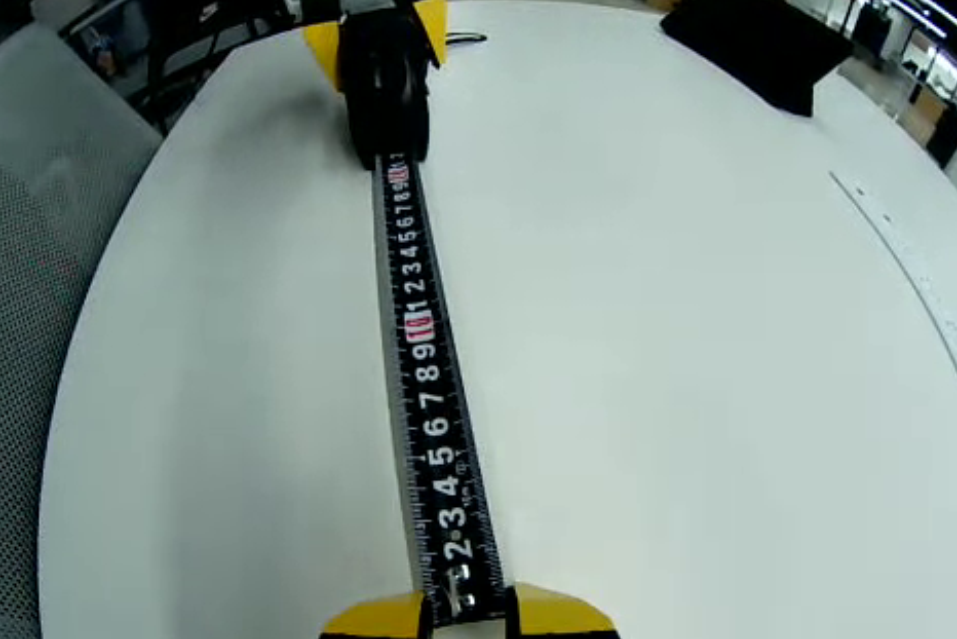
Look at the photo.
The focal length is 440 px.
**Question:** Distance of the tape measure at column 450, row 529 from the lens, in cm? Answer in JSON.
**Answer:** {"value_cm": 12.7}

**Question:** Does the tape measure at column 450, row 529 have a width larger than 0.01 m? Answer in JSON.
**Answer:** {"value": true}

